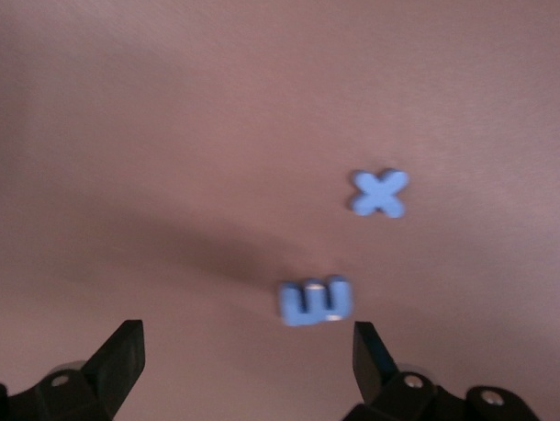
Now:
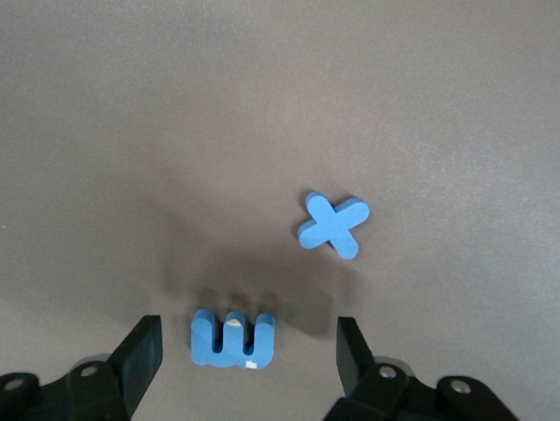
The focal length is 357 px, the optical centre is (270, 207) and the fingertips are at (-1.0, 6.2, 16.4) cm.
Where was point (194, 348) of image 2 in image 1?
[284, 314]
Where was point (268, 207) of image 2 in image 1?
[324, 189]
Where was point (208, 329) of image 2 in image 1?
[293, 296]
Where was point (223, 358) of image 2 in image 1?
[311, 317]
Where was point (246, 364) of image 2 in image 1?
[331, 318]
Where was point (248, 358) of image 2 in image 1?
[331, 312]
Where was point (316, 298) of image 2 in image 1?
[377, 254]
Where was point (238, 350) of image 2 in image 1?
[321, 308]
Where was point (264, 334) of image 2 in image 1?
[340, 291]
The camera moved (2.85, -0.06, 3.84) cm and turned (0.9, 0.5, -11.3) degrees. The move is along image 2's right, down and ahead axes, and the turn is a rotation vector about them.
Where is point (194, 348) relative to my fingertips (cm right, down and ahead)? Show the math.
In image 1: (284, 314)
Lens distortion: small
Without the rotation = (284, 314) rotated by (-0.9, -0.5, 11.3) degrees = (259, 320)
Disparity in x = 259 - 194 = 65 px
Pixels from centre = 259 - 270 = -11 px
Depth = (focal length × move right - pixels from centre × move ahead) / disparity = (357 × 2.85 - (-11) × 3.84) / 65 = (1017.45 - (-42.24)) / 65 = 1059.69 / 65 = 16.3 cm
Right of the camera = (x - centre x) × depth / focal length = (194 - 270) × 16.3 / 357 = -3.5 cm
Down from the camera = (y - centre y) × depth / focal length = (348 - 207) × 16.3 / 357 = 6.4 cm
From the fingertips = (right, down, depth) - fingertips = (-3.5, 6.4, 16.3) - (-1.0, 6.2, 16.4) = (-2.5, 0.2, -0.1) cm
Is that point where the fingertips would close? maybe
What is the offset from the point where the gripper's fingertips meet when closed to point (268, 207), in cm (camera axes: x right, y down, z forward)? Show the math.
In image 1: (324, 189)
Lens distortion: small
Without the rotation = (324, 189) rotated by (-0.9, -0.5, 11.3) degrees = (323, 205)
Disparity in x = 323 - 268 = 55 px
Pixels from centre = 323 - 270 = 53 px
Depth = (focal length × move right - pixels from centre × move ahead) / disparity = (357 × 2.85 - 53 × 3.84) / 55 = (1017.45 - 203.52) / 55 = 813.93 / 55 = 14.8 cm
Right of the camera = (x - centre x) × depth / focal length = (268 - 270) × 14.8 / 357 = -0.1 cm
Down from the camera = (y - centre y) × depth / focal length = (207 - 207) × 14.8 / 357 = 0.0 cm
From the fingertips = (right, down, depth) - fingertips = (-0.1, 0.0, 14.8) - (-1.0, 6.2, 16.4) = (0.9, -6.2, -1.6) cm
Is that point where the fingertips would close? no
